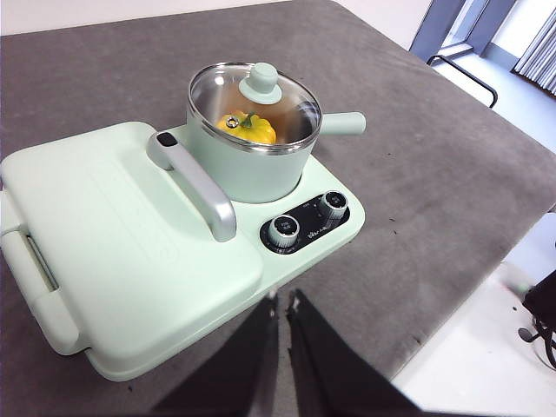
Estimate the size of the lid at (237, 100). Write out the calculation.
True size ≈ 15.2 cm
Edges: (189, 89), (320, 120)
Apparent size = √((320 - 189)² + (120 - 89)²) = 135 px
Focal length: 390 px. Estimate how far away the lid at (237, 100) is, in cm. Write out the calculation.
Distance = focal length × true size / apparent size = 390 × 15.2 / 135 = 43.9 cm
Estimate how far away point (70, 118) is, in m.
0.568
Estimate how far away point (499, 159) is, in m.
0.780
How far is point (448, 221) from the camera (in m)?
0.626
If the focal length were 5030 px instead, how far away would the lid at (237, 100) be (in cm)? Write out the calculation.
Distance = focal length × true size / apparent size = 5030 × 15.2 / 135 = 566.3 cm
